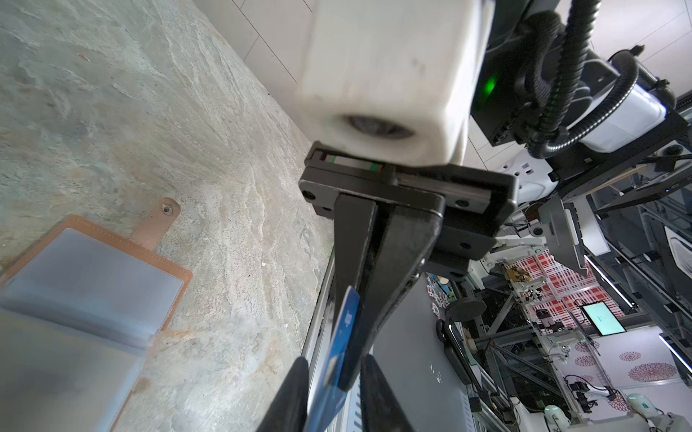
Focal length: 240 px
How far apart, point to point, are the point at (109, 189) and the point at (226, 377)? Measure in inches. 8 in
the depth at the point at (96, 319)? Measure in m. 0.18 m
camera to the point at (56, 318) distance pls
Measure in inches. 7 in
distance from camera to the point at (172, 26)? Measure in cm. 43 cm
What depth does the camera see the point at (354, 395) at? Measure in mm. 344 mm
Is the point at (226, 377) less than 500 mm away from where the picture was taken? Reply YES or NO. YES
